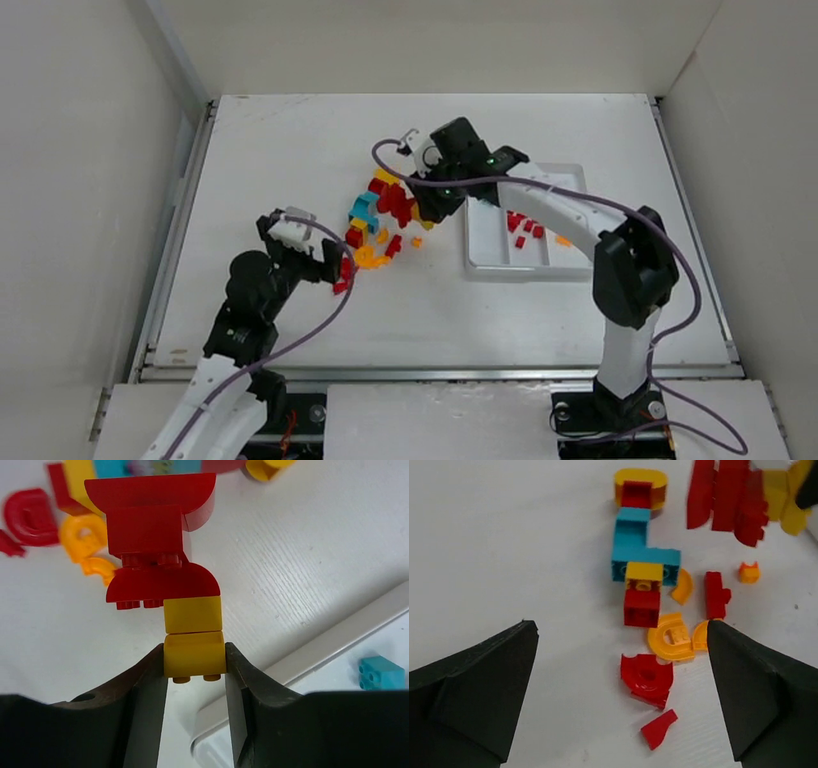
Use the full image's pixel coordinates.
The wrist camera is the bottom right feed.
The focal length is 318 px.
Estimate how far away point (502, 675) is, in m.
0.11
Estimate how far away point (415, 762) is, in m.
0.07
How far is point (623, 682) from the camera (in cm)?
29.2
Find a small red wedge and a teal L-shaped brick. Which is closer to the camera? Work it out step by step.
Small red wedge: at (658, 728), depth ≈ 26.2 cm
Teal L-shaped brick: at (633, 552), depth ≈ 29.0 cm
Comparison: 26.2 < 29.0
Closer: small red wedge
